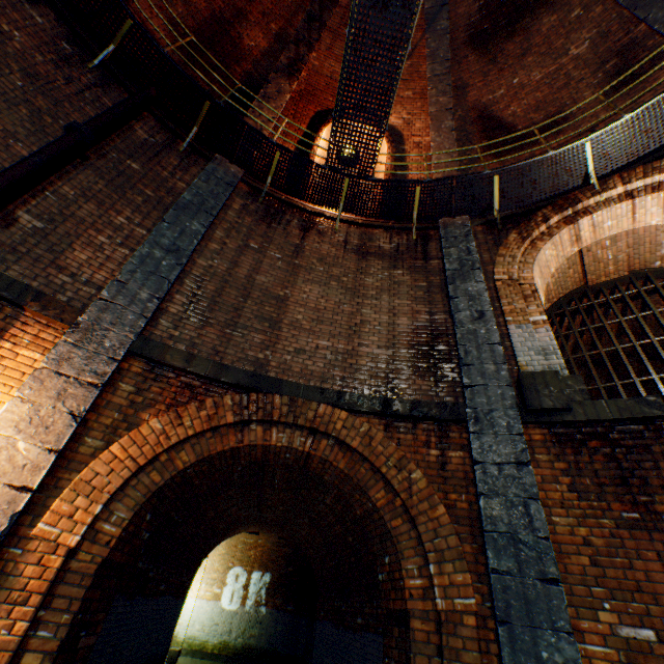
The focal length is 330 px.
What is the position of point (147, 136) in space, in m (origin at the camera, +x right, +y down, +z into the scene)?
(-3.65, -3.88, 6.59)

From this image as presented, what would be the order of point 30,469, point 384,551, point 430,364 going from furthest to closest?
point 430,364 > point 384,551 > point 30,469

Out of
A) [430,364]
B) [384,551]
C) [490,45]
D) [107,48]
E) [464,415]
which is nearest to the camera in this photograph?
[384,551]

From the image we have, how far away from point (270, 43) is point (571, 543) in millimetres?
12630

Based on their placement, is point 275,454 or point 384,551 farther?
point 275,454

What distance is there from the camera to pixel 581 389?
4.62 metres

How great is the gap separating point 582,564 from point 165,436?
16.0 ft

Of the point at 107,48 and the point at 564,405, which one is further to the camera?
the point at 107,48

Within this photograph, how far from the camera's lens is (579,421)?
4379 mm

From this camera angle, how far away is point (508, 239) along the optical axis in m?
6.94

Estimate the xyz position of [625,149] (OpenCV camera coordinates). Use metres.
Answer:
(6.14, -3.81, 6.95)

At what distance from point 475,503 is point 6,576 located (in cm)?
485

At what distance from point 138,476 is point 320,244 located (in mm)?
5516

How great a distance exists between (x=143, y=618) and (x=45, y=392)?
6691 millimetres

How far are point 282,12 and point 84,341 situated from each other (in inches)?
419

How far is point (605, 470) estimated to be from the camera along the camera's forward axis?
4.00 m

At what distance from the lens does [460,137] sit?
31.0 ft

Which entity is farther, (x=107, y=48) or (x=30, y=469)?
(x=107, y=48)

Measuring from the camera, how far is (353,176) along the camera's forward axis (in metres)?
7.41

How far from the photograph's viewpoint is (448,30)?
31.8ft

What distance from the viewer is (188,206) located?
6.18 m

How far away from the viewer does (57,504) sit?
3.29 m

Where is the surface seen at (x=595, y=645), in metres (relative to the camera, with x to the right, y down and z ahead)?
(2.50, 2.98, 3.15)
